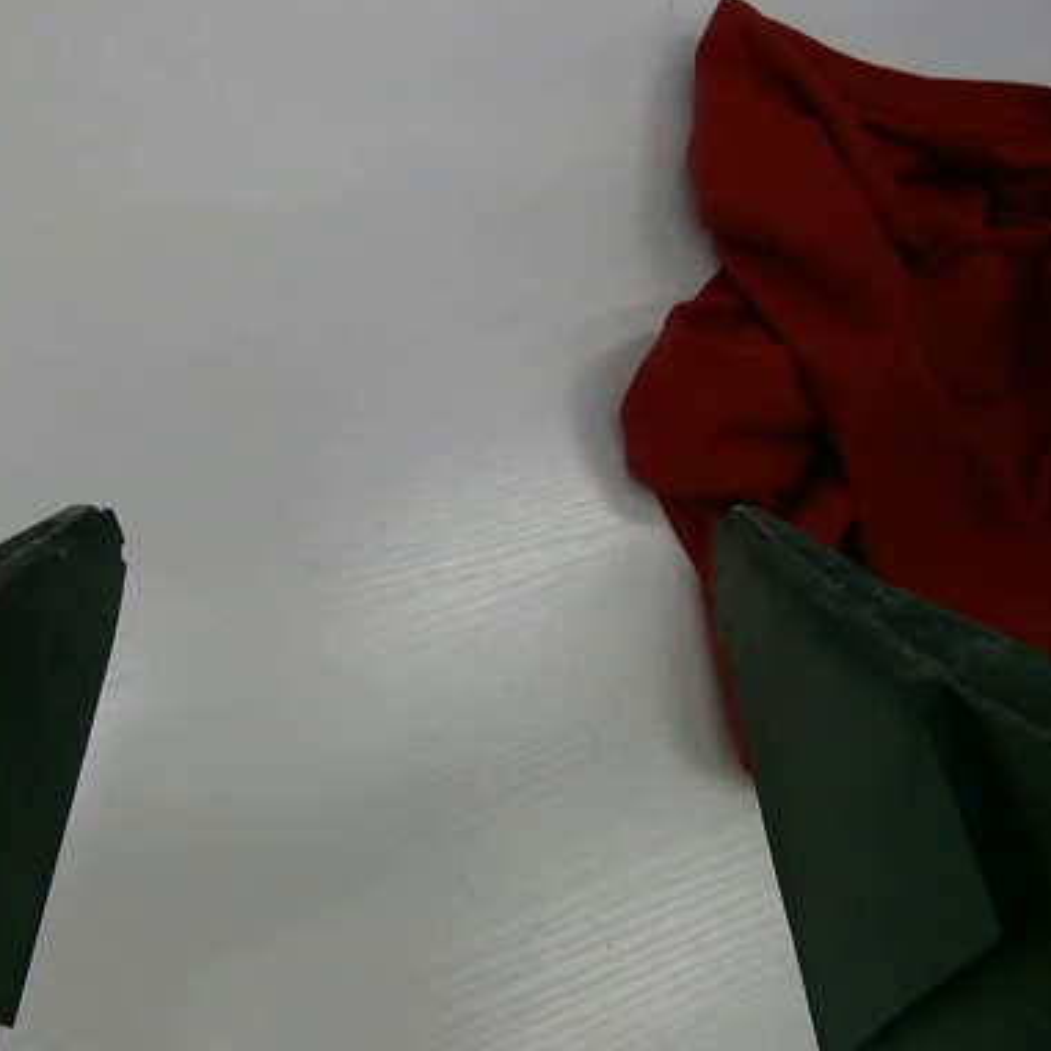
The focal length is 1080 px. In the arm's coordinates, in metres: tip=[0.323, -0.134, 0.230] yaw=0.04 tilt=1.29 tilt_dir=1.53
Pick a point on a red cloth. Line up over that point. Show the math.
Red cloth: pixel (908, 368)
Where the gripper would land: (259, 705)
Gap right in the image ~ 0.224 m
Gap up in the image ~ 0.119 m
Image right, in the arm's axes = (cos(yaw), sin(yaw)) = (cos(0.04), sin(0.04)) = (0.999, 0.040)
Image up, in the arm's axes = (-sin(yaw), cos(yaw)) = (-0.040, 0.999)
Move = gap right * image right + gap up * image up = 0.224 * (0.999, 0.040) + 0.119 * (-0.040, 0.999) = (0.219, 0.128) m
New position = tip + move = (0.323, -0.134) + (0.219, 0.128) = (0.542, -0.006) m
Length of the move = sqrt(0.219**2 + 0.128**2) = 0.254 m
Lined up before the move (within 0.02 m)? 0.254 >= 0.02, so no
